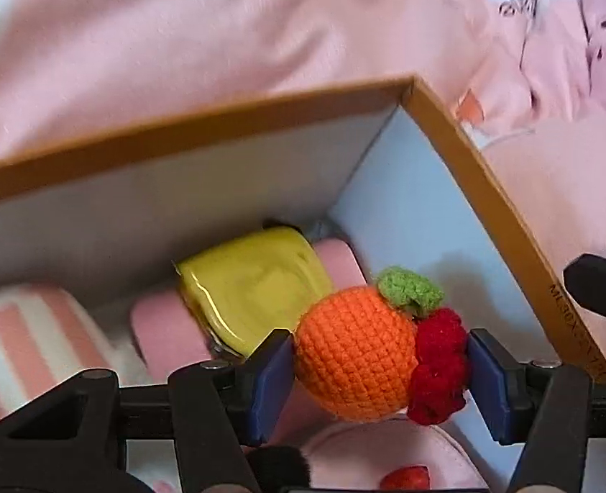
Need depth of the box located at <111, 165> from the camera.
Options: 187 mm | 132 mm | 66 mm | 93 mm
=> 132 mm
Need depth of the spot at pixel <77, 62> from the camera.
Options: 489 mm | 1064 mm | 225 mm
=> 225 mm
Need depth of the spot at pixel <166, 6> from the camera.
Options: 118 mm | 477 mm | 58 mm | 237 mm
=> 237 mm
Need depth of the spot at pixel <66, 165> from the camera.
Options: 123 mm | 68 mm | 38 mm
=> 123 mm
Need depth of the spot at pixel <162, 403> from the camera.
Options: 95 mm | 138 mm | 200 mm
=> 95 mm
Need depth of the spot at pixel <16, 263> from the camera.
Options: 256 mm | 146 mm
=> 146 mm
